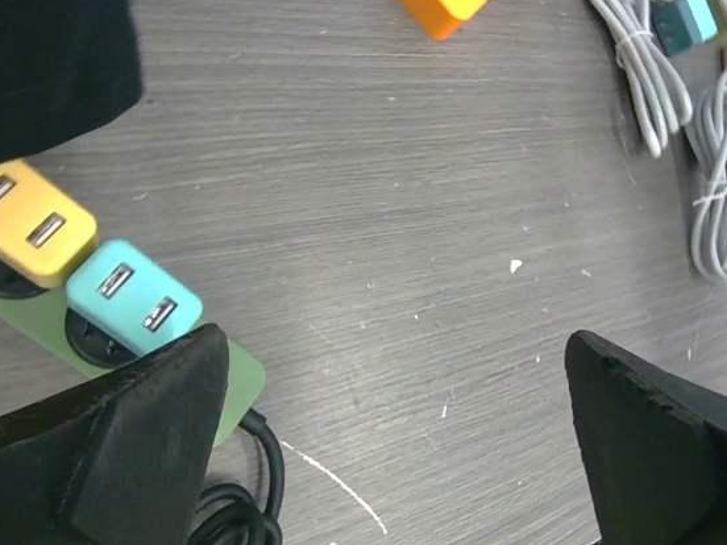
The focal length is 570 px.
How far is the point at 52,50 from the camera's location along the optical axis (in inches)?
4.55

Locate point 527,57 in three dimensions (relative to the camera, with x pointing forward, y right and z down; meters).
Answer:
(0.391, 0.116, -0.151)

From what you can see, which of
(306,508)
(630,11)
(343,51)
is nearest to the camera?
(306,508)

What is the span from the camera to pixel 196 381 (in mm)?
127

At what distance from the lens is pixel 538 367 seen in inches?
14.23

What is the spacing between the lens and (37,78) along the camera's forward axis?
0.12 metres

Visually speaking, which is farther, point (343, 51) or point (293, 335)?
point (343, 51)

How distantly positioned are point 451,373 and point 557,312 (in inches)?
3.73

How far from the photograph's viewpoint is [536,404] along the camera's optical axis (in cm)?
35.8

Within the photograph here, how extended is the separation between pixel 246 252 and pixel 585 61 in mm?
299

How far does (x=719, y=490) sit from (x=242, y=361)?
0.683 ft

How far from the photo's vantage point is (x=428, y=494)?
12.49 inches

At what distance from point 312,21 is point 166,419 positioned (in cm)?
27.2

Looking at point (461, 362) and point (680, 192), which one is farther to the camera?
point (680, 192)

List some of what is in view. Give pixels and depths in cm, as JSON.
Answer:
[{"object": "green power strip", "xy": [244, 386], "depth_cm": 25.3}, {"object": "teal plug", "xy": [133, 298], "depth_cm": 19.4}]

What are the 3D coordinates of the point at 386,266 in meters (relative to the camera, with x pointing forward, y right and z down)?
(0.324, 0.014, -0.003)

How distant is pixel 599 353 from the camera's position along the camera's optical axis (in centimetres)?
11.8

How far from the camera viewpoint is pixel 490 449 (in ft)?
1.11
